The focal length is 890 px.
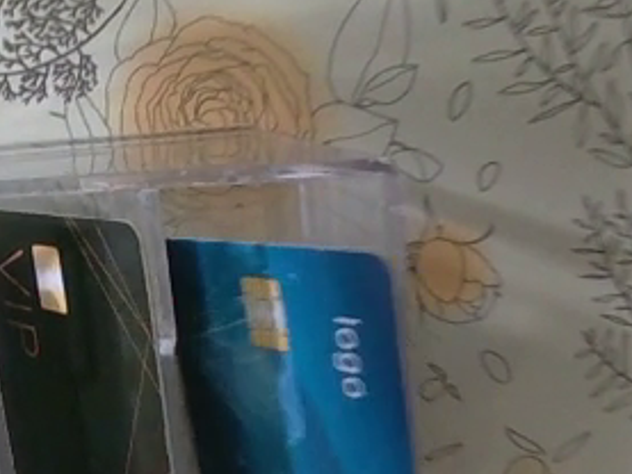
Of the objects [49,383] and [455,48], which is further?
[455,48]

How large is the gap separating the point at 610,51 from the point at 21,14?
4.45 inches

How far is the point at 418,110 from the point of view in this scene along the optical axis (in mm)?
176

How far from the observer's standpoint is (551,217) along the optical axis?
0.179 metres

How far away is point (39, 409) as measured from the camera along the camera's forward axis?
146 mm

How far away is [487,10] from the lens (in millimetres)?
172

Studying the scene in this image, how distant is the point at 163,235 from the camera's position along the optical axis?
0.398ft

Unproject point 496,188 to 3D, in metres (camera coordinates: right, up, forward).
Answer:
(0.036, 0.009, 0.178)

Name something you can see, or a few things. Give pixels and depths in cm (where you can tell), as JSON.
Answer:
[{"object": "blue card", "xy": [295, 447]}, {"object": "black card", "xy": [90, 425], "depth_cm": 14.2}]

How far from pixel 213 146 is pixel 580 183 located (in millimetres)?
72

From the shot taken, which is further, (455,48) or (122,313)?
(455,48)

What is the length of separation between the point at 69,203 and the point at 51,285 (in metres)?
0.016

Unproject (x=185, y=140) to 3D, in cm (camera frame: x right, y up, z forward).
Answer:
(-2.5, 1.9, 17.6)

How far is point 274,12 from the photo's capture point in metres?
0.174

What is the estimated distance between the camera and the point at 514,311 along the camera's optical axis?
0.182m

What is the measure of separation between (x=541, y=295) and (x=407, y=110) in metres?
0.046

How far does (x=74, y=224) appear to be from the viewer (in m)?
0.132
